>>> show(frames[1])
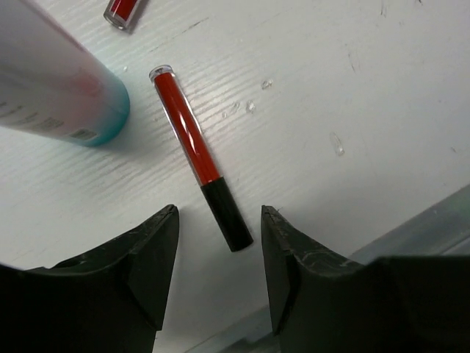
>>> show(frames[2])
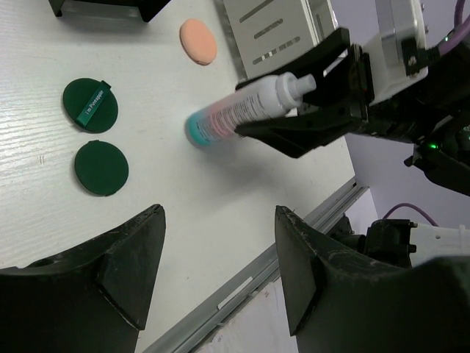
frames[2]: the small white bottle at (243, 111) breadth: 38 millimeters
